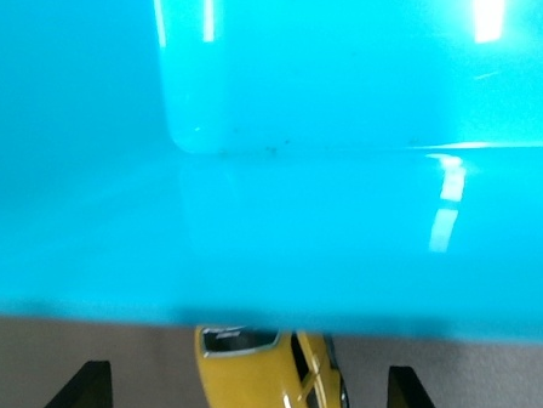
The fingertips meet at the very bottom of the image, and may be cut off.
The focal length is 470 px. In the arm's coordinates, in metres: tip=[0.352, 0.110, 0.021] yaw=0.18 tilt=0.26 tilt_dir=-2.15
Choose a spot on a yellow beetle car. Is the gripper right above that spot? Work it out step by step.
Yellow beetle car: at (274, 390)
Where the gripper would land: (250, 391)
Error right in the picture ~ 0.009 m
Error up in the picture ~ 0.004 m
Picture right, in the arm's axes = (cos(yaw), sin(yaw)) = (cos(0.18), sin(0.18)) = (0.984, 0.179)
Picture up, in the arm's axes = (-sin(yaw), cos(yaw)) = (-0.179, 0.984)
Move = error right * picture right + error up * picture up = 0.009 * (0.984, 0.179) + 0.004 * (-0.179, 0.984) = (0.008, 0.006) m
Goal = tip + move = (0.352, 0.110) + (0.008, 0.006) = (0.360, 0.116) m
Length of the move = sqrt(0.008**2 + 0.006**2) = 0.010 m
Lined up (within 0.02 m)? 0.010 < 0.02, so yes
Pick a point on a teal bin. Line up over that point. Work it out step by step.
Teal bin: at (388, 124)
Where the gripper would land: (250, 391)
Error right in the picture ~ 0.044 m
Error up in the picture ~ 0.090 m
Picture right, in the arm's axes = (cos(yaw), sin(yaw)) = (cos(0.18), sin(0.18)) = (0.984, 0.179)
Picture up, in the arm's axes = (-sin(yaw), cos(yaw)) = (-0.179, 0.984)
Move = error right * picture right + error up * picture up = 0.044 * (0.984, 0.179) + 0.090 * (-0.179, 0.984) = (0.027, 0.096) m
Goal = tip + move = (0.352, 0.110) + (0.027, 0.096) = (0.379, 0.206) m
Length of the move = sqrt(0.027**2 + 0.096**2) = 0.100 m
Already lined up (within 0.02 m)? 0.100 >= 0.02, so no
